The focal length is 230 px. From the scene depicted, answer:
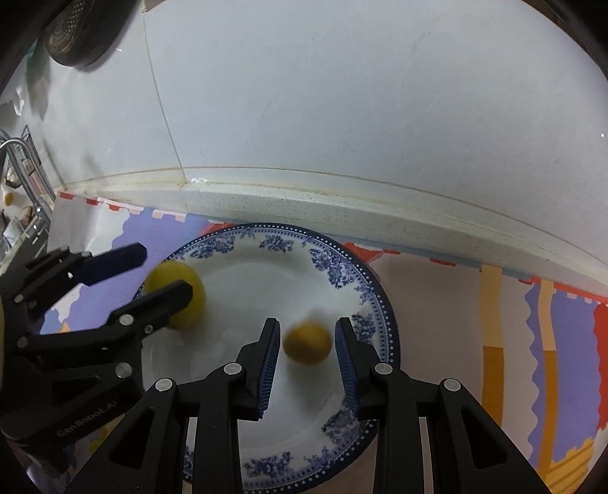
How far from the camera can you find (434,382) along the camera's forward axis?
5.08 inches

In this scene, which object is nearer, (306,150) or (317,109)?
(317,109)

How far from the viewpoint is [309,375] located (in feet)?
0.46

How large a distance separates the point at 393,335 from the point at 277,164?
15.9 cm

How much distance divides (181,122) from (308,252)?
0.17 m

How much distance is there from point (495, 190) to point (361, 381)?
0.17m

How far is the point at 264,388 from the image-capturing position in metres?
0.07

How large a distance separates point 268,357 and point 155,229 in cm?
23.6

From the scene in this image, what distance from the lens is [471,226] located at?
0.522ft

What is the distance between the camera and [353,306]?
0.533 ft

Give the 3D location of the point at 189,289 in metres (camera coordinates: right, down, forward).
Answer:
(-0.079, 0.019, 0.142)

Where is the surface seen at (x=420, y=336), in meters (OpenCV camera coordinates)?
(0.083, 0.054, 0.151)

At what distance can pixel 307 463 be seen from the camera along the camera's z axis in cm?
9.6

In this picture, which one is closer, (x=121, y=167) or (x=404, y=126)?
(x=404, y=126)

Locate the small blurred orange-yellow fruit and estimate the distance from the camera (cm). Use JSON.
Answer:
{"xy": [307, 346], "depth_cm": 13.3}

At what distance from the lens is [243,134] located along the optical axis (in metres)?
0.17

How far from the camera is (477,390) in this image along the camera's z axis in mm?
118

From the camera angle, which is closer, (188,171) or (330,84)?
(330,84)
